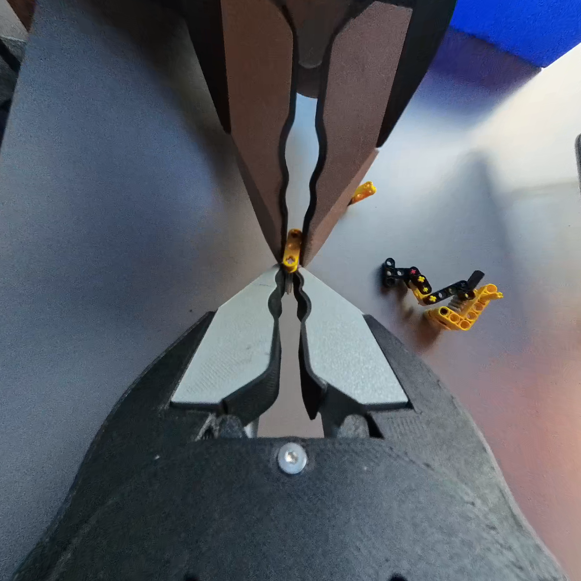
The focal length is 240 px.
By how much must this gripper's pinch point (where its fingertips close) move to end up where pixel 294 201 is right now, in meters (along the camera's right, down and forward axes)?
(0.003, -0.055, 0.037)

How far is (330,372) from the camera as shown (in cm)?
7.2

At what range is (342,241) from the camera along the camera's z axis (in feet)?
0.64

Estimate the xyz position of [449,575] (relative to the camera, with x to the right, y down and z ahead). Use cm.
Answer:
(2.4, 4.3, 3.7)

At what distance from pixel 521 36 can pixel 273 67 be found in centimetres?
37.3

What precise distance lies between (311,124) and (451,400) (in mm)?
221

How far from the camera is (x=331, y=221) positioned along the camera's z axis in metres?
0.12

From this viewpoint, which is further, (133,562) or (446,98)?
(446,98)

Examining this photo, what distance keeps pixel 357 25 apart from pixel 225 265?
0.431 ft

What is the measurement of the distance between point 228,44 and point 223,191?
0.315ft

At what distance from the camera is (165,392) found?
0.07 meters

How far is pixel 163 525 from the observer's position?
4.1 centimetres

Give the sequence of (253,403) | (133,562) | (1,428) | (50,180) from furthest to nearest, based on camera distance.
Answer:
(50,180) → (1,428) → (253,403) → (133,562)

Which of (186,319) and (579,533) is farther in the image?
(579,533)

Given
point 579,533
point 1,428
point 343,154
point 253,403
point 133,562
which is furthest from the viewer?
point 579,533

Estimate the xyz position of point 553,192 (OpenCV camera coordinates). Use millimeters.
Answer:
(290, -108, 268)

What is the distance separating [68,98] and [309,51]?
164 millimetres

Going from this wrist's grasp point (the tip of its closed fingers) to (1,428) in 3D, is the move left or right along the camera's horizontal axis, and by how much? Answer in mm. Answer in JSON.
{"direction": "left", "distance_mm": 150}

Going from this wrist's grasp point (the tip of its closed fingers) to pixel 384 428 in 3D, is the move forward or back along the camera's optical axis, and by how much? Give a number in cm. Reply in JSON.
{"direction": "back", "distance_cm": 9.4}

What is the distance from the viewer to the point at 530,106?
0.926 ft

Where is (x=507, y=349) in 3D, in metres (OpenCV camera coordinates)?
(0.195, 0.053, 0.218)

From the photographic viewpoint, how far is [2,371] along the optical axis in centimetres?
13.0

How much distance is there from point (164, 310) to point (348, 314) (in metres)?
0.12

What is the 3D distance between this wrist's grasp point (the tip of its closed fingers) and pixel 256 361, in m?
0.09

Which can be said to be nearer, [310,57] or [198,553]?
[198,553]

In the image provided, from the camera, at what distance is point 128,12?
180 mm

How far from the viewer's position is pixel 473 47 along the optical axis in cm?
27.3
